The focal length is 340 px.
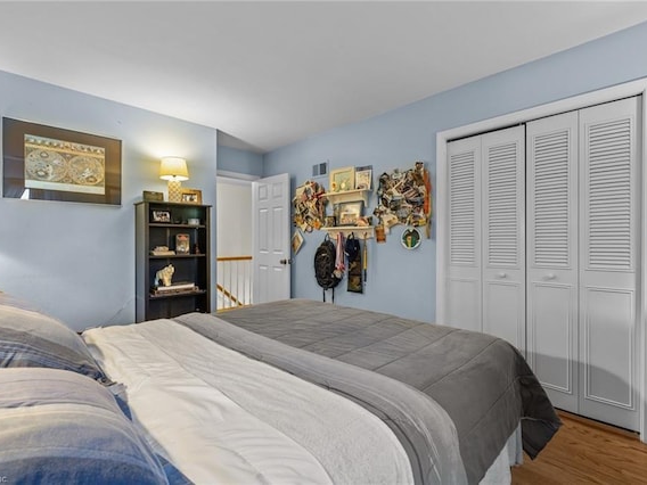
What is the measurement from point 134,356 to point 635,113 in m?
3.12

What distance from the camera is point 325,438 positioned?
2.64 feet

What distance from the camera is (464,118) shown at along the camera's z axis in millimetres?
2926

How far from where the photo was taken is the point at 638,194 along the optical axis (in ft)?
6.90

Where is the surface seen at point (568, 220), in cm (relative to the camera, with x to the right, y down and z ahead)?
(176, -16, 238)

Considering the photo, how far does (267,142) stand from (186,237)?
5.79ft

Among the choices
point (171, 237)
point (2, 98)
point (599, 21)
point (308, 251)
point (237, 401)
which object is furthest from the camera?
point (308, 251)

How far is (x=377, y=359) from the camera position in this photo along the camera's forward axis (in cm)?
136

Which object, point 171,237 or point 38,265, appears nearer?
point 38,265

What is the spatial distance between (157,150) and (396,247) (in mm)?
2678

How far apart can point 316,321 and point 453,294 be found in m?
1.60

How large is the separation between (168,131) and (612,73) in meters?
3.85

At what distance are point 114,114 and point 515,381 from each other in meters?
3.86

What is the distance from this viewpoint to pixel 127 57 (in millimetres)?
2506

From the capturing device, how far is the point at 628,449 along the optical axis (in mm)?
1964

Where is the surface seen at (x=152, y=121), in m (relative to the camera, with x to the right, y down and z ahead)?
(-1.76, -1.25, 3.54)

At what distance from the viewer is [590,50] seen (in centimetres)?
228

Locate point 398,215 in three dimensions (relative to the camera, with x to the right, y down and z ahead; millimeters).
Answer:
(748, -266, 3365)

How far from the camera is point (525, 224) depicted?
260 cm

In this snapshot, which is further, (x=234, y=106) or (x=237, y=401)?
(x=234, y=106)

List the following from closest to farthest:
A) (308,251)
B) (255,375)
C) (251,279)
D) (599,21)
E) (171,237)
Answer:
(255,375)
(599,21)
(171,237)
(308,251)
(251,279)

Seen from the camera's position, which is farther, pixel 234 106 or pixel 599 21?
pixel 234 106

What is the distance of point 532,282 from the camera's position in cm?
256
